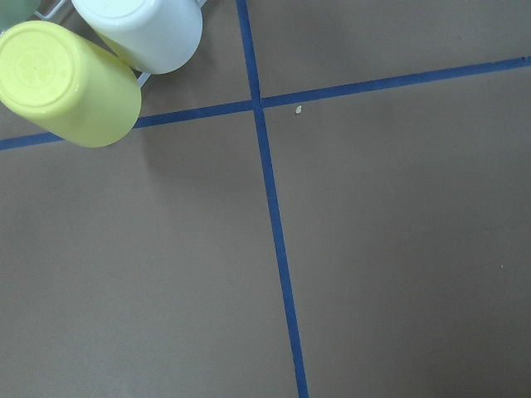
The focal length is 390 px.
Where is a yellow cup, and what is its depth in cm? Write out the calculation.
Pixel: (61, 82)
Edge pixels: (41, 127), (88, 41)
Apparent span = √((88 - 41)² + (127 - 41)²) = 98 px
True span ≈ 6.0 cm
Depth = focal length · true span / apparent span = 390 · 6.0 / 98 = 23.9 cm
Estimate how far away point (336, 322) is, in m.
0.391
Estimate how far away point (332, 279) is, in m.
0.389
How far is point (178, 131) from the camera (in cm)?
38.1
